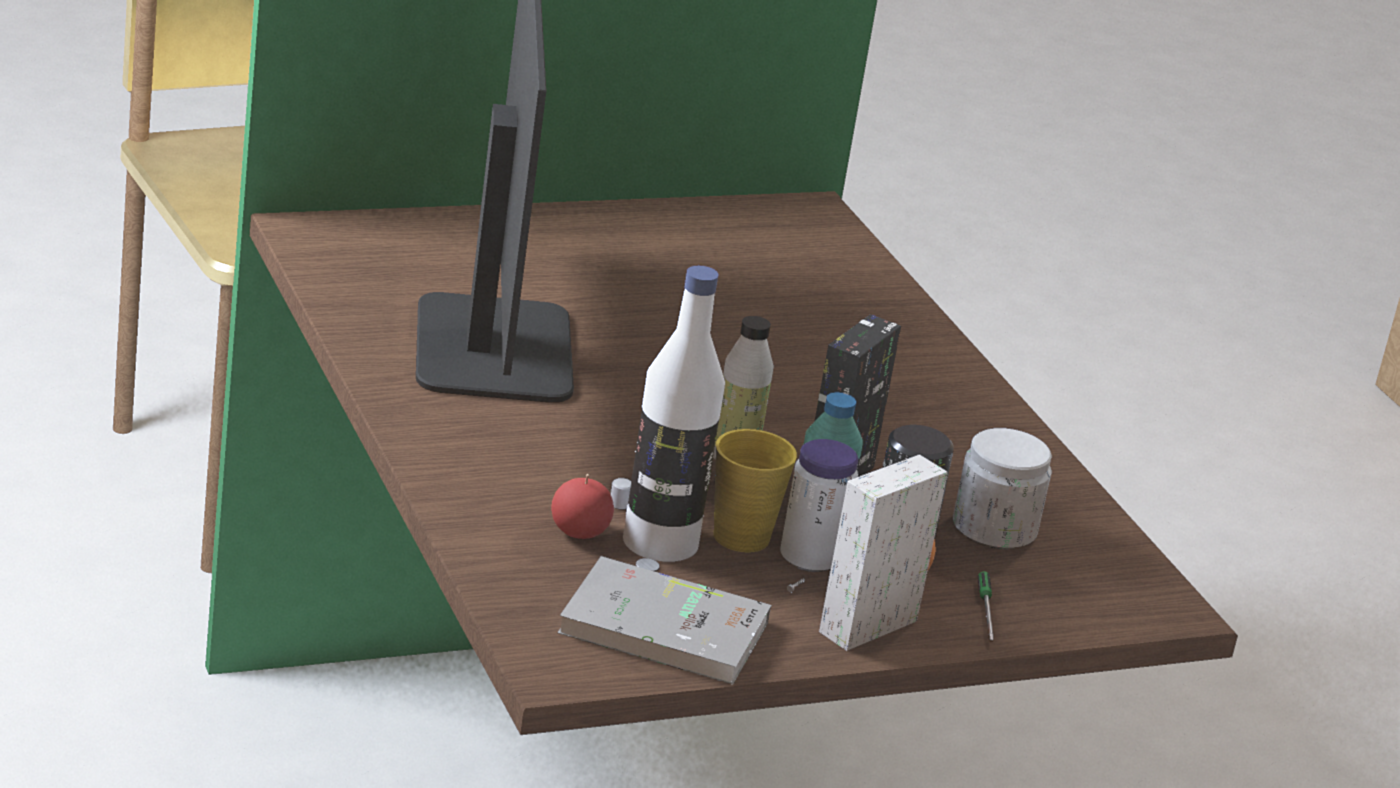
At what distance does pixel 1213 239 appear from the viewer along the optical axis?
5.46 m

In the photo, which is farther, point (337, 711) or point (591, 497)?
point (337, 711)

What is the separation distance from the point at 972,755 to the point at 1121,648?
97.8 cm

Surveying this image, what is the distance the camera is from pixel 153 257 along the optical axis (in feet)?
15.81

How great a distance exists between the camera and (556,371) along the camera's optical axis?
3275mm

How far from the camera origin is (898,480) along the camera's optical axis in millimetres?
2841

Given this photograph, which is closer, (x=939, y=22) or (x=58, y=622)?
(x=58, y=622)

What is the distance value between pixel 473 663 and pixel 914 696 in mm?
588

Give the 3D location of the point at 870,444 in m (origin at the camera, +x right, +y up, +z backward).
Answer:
(0.179, -0.053, -3.171)

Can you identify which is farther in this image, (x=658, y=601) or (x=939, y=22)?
(x=939, y=22)

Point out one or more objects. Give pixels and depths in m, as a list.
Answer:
- cup [750, 487]: 2.972 m
- monitor [475, 318]: 3.268 m

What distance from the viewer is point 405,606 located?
3894 millimetres

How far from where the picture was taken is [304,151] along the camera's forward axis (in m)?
3.52

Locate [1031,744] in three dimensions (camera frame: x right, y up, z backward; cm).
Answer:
(43.4, -45.9, -395.7)

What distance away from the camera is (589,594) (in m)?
2.87

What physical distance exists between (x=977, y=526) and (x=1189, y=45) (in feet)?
11.23

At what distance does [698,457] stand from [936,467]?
0.769 ft

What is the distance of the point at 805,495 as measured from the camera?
9.720 feet
